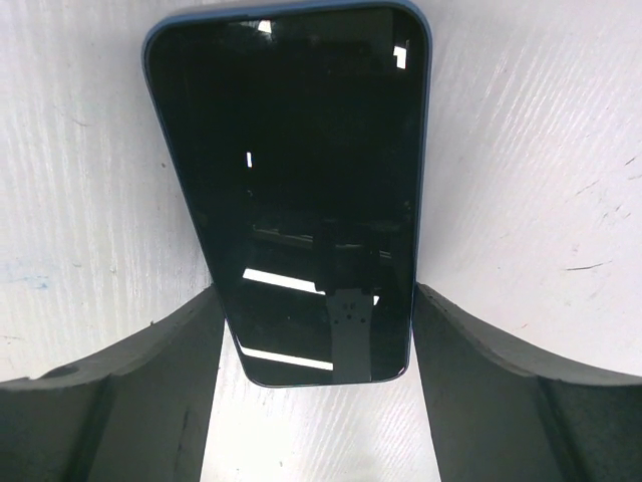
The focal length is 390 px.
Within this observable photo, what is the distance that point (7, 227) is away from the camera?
128mm

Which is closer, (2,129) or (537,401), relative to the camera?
(537,401)

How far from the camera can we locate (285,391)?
0.193m

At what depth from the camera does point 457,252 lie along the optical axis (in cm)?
14.6

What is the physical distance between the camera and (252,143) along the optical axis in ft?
0.349

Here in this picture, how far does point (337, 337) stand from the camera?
0.501 feet

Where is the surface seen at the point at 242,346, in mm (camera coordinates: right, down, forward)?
(-32, 40, 155)

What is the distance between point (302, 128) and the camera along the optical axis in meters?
0.105

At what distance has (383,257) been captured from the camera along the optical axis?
13.2cm

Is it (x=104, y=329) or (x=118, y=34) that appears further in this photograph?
(x=104, y=329)

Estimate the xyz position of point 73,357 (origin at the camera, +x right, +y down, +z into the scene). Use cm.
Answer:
(-10.8, 4.9, 16.9)

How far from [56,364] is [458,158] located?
18.5cm

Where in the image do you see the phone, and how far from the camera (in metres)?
(291,151), 0.108 metres

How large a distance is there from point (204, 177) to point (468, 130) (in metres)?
0.080

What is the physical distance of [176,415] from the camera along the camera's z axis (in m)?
0.094

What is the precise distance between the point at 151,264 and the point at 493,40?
0.422 feet

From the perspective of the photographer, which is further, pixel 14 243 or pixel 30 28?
pixel 14 243
